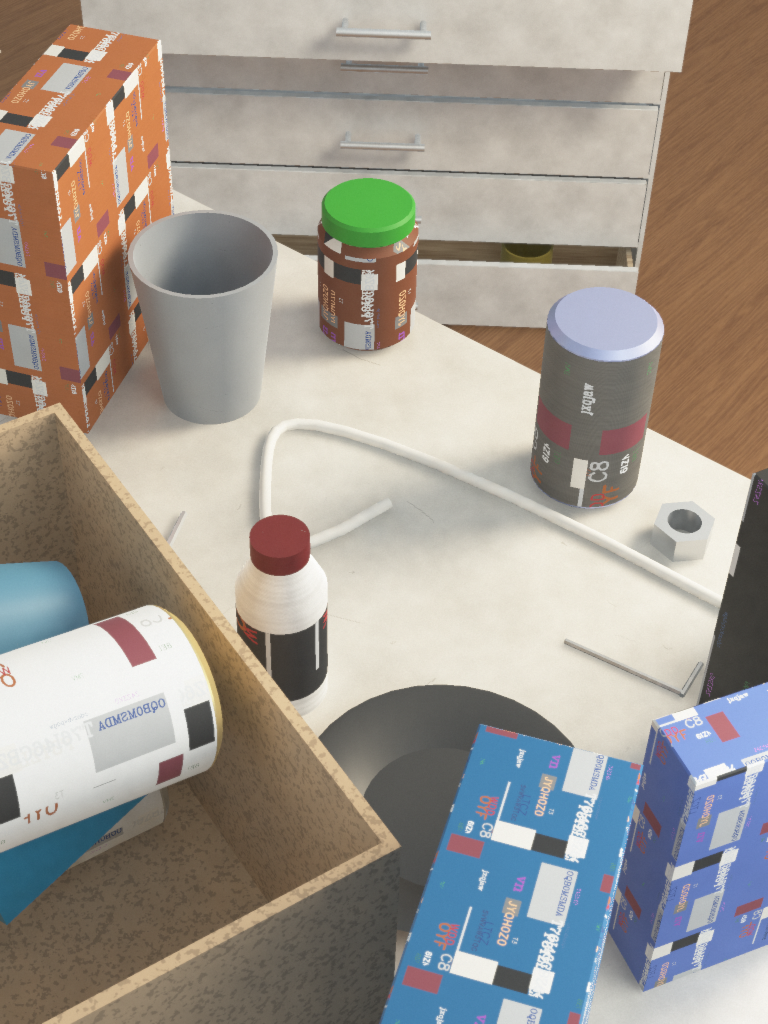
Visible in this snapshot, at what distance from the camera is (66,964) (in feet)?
2.555

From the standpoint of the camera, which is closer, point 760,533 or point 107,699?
point 107,699

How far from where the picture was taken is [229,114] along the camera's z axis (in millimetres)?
2333

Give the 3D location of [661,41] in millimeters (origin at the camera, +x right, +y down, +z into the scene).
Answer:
(348, -590, 2098)

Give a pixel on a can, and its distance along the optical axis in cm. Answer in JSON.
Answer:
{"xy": [595, 396], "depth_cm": 94.1}

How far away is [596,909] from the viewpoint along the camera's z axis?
55.6 centimetres

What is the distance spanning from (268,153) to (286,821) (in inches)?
69.79

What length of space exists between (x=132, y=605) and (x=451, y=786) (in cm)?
18.8

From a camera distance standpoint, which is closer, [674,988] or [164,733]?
[164,733]

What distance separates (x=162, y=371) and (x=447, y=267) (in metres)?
1.458

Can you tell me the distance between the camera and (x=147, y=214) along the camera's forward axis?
1.060 metres

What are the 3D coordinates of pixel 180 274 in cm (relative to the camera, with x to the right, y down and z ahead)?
(-12.8, -14.9, 105.0)

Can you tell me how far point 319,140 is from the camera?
235.8 cm

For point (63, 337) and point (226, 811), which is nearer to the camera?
point (226, 811)

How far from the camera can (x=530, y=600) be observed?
95.4 cm

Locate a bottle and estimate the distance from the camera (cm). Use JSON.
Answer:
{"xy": [285, 609], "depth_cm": 83.1}

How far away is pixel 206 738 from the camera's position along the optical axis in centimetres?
68.0

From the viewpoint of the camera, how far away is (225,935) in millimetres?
602

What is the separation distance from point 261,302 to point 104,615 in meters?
0.232
